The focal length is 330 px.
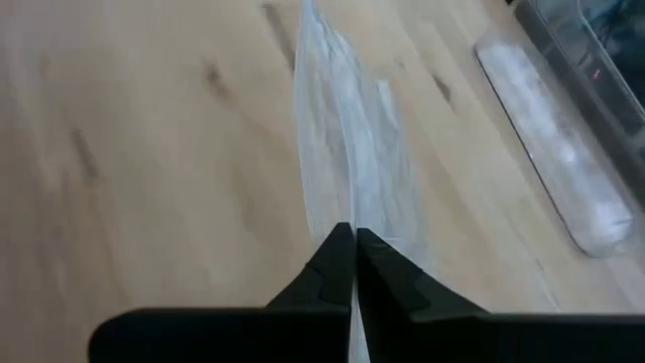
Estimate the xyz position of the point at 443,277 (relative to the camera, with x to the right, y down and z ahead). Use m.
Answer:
(0.074, 0.058, 0.198)

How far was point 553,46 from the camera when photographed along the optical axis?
388mm

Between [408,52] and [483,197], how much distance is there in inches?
5.16

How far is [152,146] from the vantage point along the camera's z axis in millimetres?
151

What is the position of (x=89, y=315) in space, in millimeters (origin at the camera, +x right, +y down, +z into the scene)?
(-86, 49, 119)

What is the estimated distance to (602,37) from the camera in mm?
354

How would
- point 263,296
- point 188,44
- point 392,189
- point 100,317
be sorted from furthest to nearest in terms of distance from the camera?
point 392,189 → point 188,44 → point 263,296 → point 100,317

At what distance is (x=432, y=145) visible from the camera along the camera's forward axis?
9.42 inches

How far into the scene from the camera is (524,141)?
0.299 meters

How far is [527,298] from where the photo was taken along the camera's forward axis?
0.224 m

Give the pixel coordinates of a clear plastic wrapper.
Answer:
(343, 151)

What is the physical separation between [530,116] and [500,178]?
0.356 ft

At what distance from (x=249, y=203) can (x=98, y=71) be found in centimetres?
9.5

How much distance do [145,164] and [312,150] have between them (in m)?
0.087

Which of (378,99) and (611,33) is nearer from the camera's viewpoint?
(378,99)

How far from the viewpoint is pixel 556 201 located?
28.5 cm

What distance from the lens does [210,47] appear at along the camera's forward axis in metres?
0.186

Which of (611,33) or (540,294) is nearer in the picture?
(540,294)
